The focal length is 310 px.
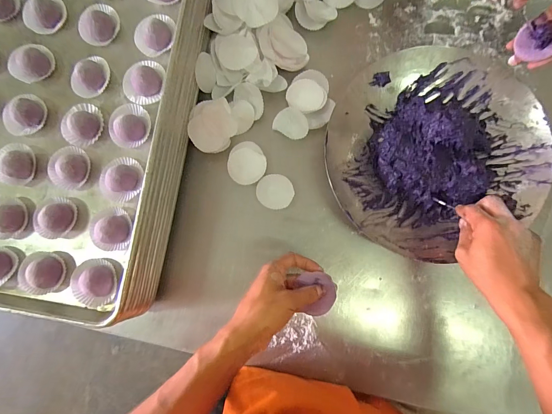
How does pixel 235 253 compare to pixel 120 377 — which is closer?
pixel 235 253

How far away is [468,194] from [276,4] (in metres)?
0.406

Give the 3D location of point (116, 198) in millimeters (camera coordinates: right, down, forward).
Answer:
(-215, -11, 413)

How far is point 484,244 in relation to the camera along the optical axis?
345 millimetres

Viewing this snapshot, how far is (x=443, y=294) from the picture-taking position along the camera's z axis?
1.583 ft

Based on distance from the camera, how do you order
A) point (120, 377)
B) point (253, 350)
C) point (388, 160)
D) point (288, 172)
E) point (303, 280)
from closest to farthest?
point (253, 350), point (303, 280), point (388, 160), point (288, 172), point (120, 377)

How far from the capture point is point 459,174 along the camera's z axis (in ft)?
1.440

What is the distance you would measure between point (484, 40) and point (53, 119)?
0.701 meters

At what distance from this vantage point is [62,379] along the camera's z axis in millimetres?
1311

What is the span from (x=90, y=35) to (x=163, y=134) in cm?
19.0

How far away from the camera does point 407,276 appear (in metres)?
0.484

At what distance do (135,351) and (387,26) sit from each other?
141.3 cm

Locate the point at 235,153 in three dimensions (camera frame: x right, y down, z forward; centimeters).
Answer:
(-6.7, -8.8, 49.8)

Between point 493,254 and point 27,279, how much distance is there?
0.562 metres

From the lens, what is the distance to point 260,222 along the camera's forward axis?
498mm

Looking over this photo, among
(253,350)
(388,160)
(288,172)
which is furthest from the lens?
(288,172)

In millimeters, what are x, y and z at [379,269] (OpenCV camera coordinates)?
(164, 99, 486)

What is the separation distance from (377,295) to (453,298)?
0.119 metres

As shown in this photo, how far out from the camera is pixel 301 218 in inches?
19.63

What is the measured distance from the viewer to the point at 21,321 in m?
1.272

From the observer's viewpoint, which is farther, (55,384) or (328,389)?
(55,384)

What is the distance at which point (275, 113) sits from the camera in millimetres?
525
